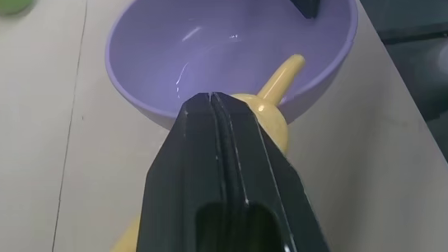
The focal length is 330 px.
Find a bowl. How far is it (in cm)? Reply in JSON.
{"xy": [215, 27], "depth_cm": 24.5}
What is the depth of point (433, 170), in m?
0.26
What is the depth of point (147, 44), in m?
0.23
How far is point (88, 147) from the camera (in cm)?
32.7
